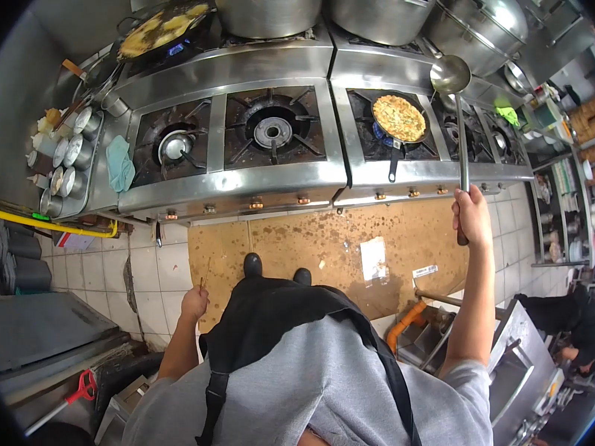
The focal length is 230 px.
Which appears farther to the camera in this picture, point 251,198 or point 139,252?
point 139,252

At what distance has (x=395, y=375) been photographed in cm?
20.0

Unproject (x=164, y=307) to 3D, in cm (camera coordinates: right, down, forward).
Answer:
(-89.5, 56.3, 127.0)

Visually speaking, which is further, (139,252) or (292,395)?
(139,252)

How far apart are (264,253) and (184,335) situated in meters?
0.892

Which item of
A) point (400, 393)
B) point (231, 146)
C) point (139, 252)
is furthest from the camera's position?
point (139, 252)

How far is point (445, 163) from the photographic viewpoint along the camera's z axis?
2.174 ft

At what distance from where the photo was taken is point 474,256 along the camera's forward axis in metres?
0.304

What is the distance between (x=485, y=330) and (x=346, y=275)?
1078 mm

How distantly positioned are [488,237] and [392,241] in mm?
1106

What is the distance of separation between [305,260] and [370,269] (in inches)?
16.00

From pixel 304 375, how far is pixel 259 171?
0.547 metres

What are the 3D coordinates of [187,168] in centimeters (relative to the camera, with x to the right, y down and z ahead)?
(-33.2, -16.3, 62.1)

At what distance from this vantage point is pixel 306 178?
65.1cm

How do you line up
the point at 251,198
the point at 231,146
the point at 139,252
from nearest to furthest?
the point at 231,146 → the point at 251,198 → the point at 139,252

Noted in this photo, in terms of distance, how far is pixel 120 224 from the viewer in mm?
1245

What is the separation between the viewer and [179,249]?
132.7 centimetres

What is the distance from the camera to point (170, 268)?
130.3 cm

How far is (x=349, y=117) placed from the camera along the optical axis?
679mm

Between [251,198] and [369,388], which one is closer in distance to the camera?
[369,388]

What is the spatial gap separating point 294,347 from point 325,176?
0.495 metres

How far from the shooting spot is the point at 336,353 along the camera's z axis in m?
0.236

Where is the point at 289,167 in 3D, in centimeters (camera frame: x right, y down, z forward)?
(-2.3, -15.8, 64.1)
